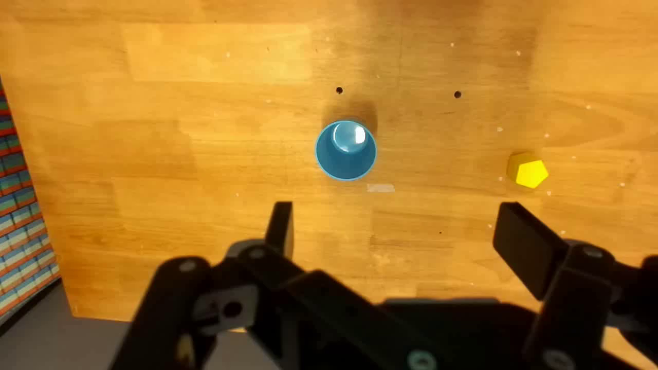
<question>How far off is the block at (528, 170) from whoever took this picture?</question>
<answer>about 20.4 inches</answer>
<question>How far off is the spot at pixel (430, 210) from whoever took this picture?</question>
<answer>about 23.3 inches</answer>
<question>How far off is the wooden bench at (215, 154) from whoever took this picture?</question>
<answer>about 23.8 inches</answer>
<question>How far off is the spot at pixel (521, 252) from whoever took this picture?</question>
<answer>about 5.5 inches</answer>
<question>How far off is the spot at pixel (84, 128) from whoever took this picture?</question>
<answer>about 24.4 inches</answer>
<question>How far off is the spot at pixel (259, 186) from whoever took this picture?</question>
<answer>about 24.2 inches</answer>
